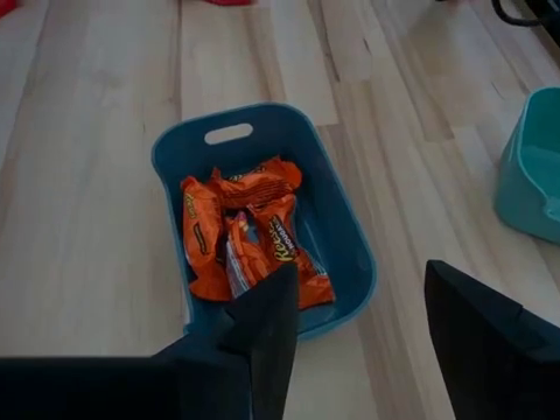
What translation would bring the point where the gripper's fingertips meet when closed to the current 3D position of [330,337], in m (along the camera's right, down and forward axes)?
(0.011, 0.061, 0.130)

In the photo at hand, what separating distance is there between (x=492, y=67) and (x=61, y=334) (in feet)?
1.392

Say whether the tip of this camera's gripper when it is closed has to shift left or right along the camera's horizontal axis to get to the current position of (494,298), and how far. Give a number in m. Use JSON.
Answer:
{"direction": "right", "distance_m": 0.023}

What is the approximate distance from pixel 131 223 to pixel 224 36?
0.218 meters

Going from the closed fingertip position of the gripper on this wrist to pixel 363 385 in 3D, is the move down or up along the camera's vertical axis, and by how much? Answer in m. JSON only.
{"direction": "down", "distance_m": 0.086}

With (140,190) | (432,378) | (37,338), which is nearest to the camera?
(432,378)

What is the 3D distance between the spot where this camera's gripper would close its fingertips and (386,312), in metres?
0.152

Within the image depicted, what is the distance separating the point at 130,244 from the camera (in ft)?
0.914

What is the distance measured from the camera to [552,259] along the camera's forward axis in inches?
10.03

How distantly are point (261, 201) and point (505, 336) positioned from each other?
0.215 metres

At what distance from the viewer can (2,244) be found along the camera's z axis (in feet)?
0.932

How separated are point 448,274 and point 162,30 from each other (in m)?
0.400

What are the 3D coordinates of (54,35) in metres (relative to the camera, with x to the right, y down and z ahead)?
(-0.223, -0.174, 0.401)

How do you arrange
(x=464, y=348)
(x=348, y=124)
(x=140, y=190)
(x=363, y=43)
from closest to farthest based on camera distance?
1. (x=464, y=348)
2. (x=140, y=190)
3. (x=348, y=124)
4. (x=363, y=43)

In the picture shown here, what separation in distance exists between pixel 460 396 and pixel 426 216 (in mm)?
216

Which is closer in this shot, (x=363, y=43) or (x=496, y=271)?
(x=496, y=271)

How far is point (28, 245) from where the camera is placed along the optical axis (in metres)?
0.282

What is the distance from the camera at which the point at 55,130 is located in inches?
13.24

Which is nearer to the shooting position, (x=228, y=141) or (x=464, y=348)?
(x=464, y=348)

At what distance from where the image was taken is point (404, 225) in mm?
275

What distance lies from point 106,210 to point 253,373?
262mm

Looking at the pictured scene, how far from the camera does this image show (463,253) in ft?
0.856

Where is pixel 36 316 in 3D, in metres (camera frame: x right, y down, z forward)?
(-0.154, 0.068, 0.256)

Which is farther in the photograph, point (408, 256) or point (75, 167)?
point (75, 167)

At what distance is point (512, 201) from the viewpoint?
0.250m

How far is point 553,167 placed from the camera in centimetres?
29.3

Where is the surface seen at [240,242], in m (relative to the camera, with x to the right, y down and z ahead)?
(-0.023, 0.019, 0.234)
